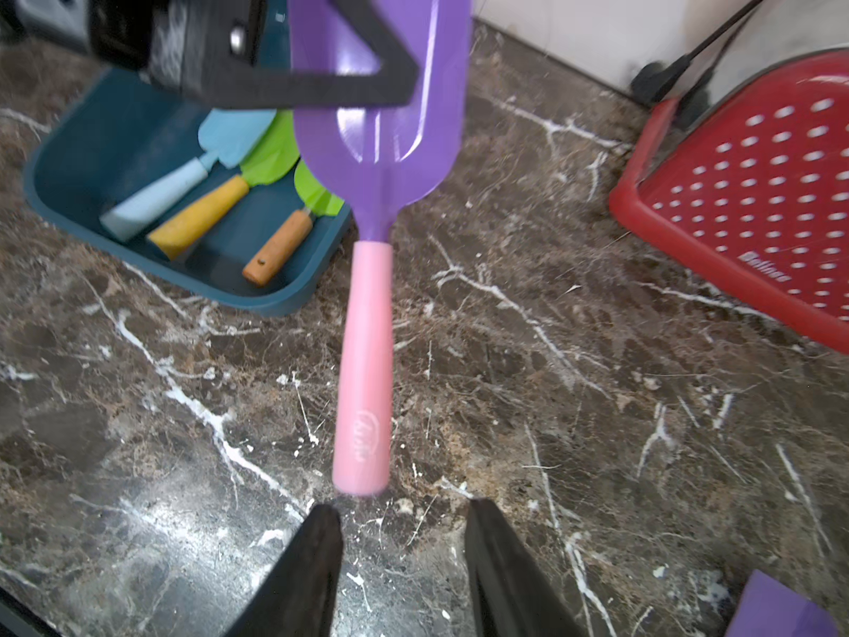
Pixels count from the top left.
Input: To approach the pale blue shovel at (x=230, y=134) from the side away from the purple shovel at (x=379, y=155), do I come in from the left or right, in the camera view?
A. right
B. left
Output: B
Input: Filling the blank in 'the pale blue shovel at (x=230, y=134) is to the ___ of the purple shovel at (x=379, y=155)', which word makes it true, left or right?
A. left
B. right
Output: A
